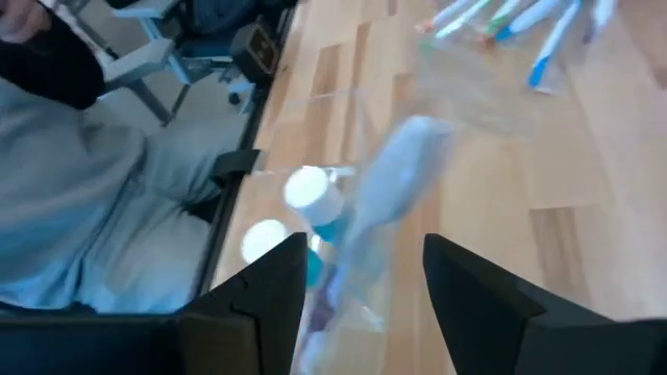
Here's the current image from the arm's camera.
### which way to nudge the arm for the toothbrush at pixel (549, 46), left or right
Right

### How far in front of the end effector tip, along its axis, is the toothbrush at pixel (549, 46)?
181 millimetres

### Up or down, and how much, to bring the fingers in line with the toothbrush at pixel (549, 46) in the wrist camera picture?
Up: 68 millimetres

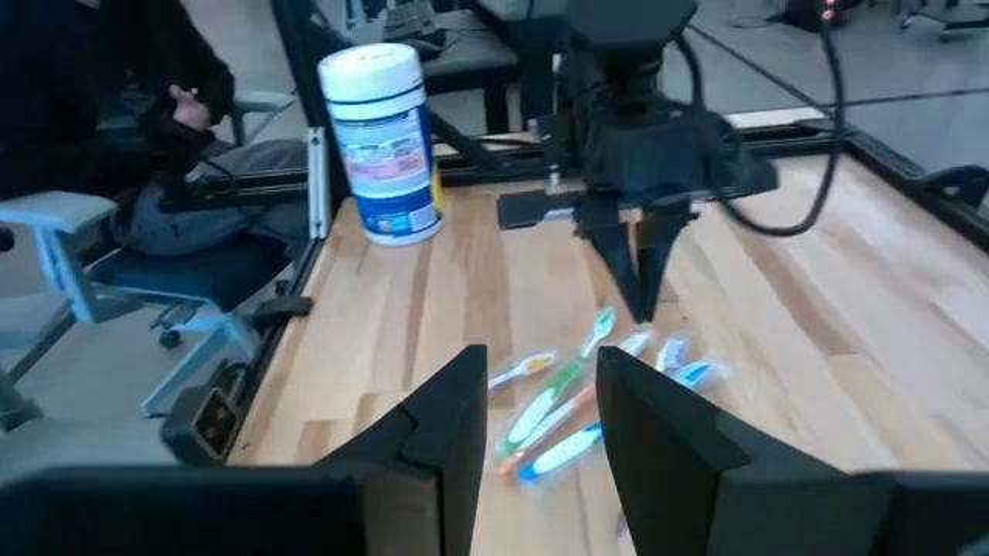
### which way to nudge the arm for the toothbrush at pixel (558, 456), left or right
Right

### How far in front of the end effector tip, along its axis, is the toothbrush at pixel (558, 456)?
205 millimetres

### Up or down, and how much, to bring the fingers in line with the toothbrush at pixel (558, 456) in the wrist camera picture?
Down: 197 millimetres

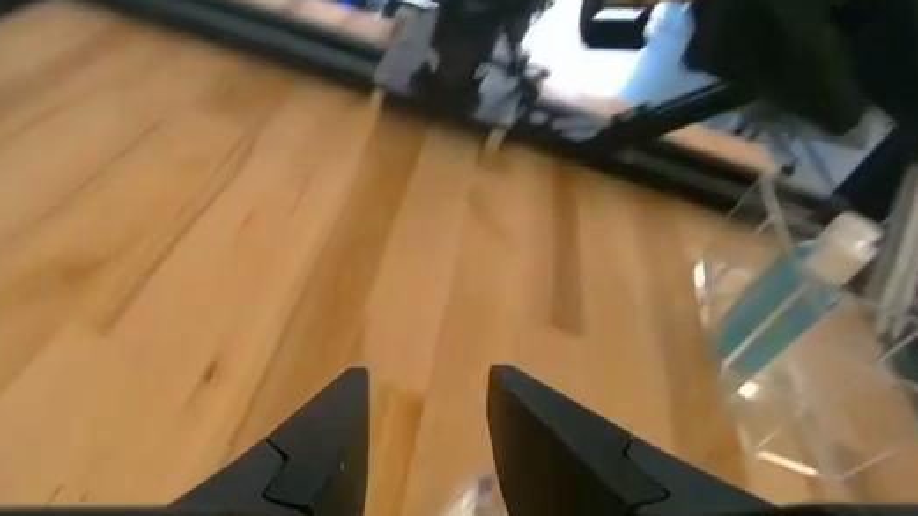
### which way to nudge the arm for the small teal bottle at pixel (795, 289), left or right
Right

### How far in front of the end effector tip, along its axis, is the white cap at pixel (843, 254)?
192 millimetres

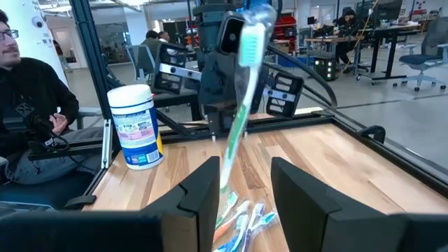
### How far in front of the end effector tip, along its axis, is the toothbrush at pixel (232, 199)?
295 millimetres

